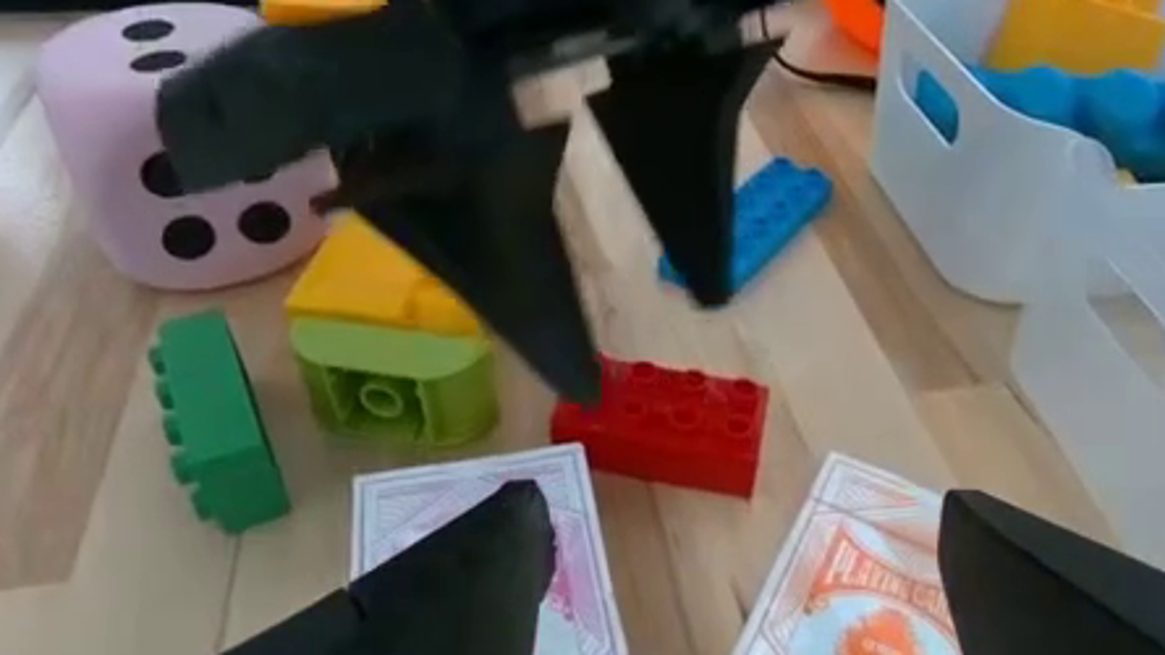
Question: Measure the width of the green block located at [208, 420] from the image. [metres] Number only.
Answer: 0.028

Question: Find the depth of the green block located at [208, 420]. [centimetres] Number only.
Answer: 23.5

